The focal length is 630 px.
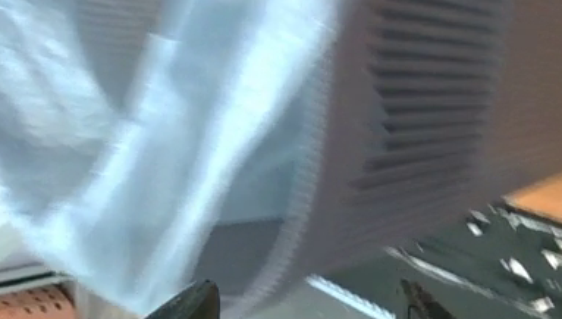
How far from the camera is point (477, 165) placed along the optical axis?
9.84 inches

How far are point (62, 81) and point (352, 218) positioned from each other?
19.5cm

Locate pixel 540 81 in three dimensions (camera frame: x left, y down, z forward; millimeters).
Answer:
(-115, -34, 273)

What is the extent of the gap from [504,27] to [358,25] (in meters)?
0.10

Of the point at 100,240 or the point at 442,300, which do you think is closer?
the point at 100,240

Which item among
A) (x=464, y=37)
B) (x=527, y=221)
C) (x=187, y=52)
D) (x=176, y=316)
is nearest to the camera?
(x=176, y=316)

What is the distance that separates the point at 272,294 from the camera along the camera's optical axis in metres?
0.18

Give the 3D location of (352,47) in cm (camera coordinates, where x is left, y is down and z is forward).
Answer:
(-1.9, -2.8, 16.2)

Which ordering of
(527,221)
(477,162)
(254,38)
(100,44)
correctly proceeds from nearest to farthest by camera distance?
1. (254,38)
2. (477,162)
3. (100,44)
4. (527,221)

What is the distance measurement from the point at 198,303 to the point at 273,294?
0.06m

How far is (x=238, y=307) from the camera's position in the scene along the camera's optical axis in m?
0.19

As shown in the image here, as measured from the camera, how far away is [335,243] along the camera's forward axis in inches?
7.41

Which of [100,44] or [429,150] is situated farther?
[100,44]

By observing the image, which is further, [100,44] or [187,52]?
[100,44]

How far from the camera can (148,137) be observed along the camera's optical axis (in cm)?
20.2

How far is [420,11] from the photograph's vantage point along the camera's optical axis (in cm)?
18.8

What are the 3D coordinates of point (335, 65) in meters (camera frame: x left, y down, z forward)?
(-0.014, -0.023, 0.157)

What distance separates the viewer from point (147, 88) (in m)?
0.20

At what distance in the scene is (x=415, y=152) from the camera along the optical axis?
0.21 meters

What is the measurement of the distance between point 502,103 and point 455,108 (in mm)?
40

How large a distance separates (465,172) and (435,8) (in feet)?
0.25

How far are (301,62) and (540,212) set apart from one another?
0.33m

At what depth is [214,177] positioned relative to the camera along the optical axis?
0.18 metres
